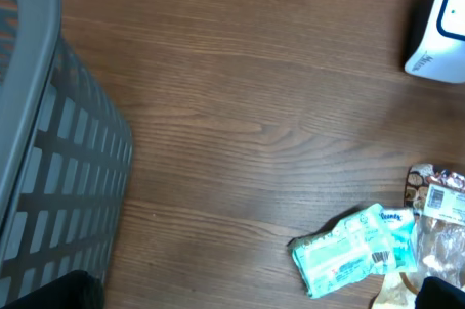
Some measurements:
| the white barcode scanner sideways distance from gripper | 23 cm to the right |
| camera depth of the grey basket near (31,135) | 16 cm |
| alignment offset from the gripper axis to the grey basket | 11 cm to the left, then 2 cm up |
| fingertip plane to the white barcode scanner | 35 cm |
